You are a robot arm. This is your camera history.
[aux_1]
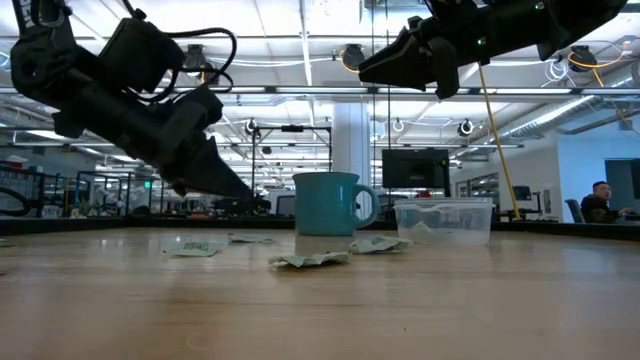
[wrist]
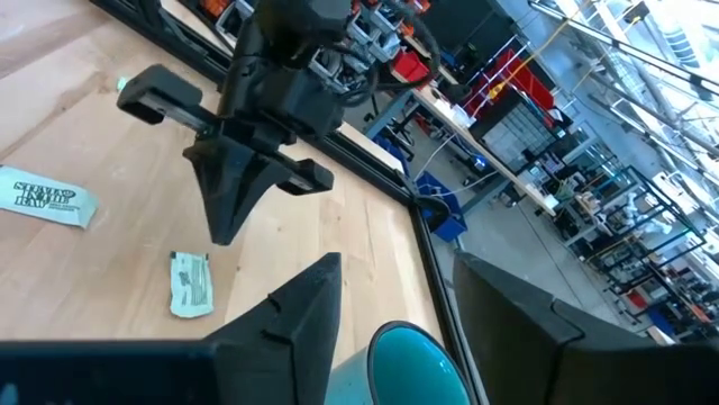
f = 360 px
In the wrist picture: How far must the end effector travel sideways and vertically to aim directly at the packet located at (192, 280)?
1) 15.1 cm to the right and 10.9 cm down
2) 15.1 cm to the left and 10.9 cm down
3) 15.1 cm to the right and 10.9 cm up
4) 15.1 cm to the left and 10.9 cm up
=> 2)
